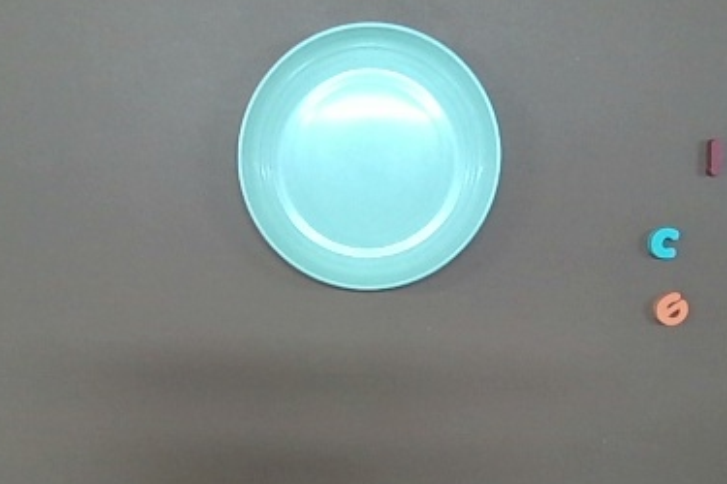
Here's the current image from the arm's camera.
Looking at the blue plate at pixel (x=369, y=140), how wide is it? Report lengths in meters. Roughly 0.195 m
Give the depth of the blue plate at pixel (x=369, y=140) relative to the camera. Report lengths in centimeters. Roughly 57.7 cm
